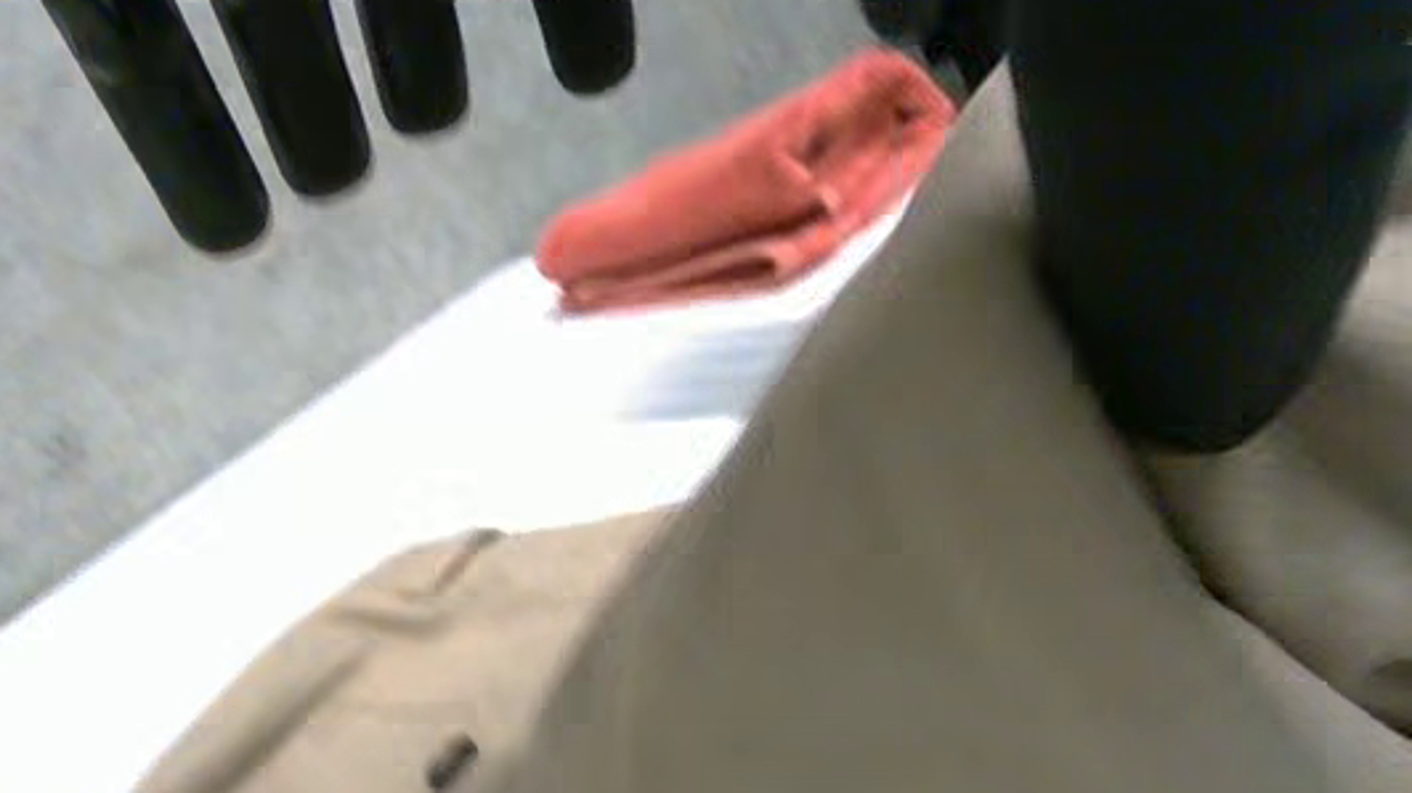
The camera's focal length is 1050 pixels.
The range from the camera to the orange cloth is 22.1 inches.
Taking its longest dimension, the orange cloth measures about 10.6 inches.
